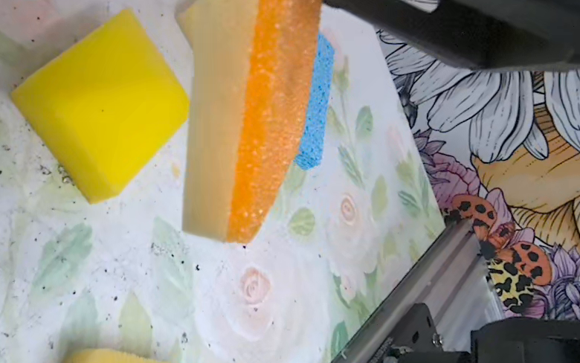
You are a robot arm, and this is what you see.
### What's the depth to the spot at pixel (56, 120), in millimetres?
230 millimetres

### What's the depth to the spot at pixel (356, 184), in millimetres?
500 millimetres

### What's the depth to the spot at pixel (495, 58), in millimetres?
163 millimetres

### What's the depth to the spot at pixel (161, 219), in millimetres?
300 millimetres

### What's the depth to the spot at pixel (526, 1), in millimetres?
95 millimetres

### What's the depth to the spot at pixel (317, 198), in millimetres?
442 millimetres

